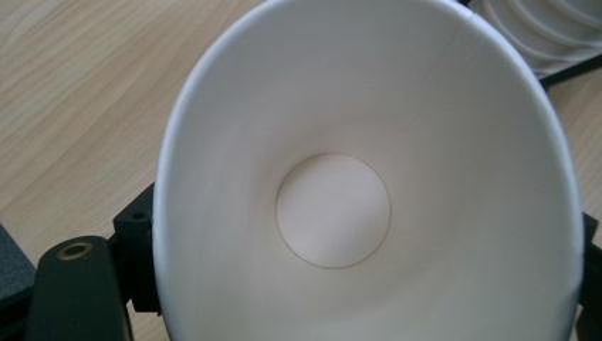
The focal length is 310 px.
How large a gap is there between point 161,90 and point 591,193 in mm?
319

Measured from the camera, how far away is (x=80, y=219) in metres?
0.202

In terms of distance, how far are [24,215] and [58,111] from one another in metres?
0.073

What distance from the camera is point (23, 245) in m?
0.198

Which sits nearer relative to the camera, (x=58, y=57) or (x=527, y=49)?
(x=527, y=49)

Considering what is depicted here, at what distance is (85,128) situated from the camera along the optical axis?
21.2 cm

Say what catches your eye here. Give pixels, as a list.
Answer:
- white paper cup [355, 176]

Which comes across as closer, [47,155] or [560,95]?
[47,155]

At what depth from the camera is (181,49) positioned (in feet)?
0.738

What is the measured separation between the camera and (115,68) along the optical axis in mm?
220

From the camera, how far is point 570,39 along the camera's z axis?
0.150m

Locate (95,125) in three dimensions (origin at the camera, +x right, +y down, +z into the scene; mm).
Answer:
(-143, -31, 213)

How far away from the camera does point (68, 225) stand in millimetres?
201

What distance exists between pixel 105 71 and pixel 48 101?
0.142 feet

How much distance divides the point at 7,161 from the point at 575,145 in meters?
0.402

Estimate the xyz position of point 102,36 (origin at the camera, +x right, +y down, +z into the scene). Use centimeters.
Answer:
(-14.5, -9.8, 22.4)

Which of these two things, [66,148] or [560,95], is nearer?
[66,148]

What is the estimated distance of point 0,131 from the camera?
209 mm
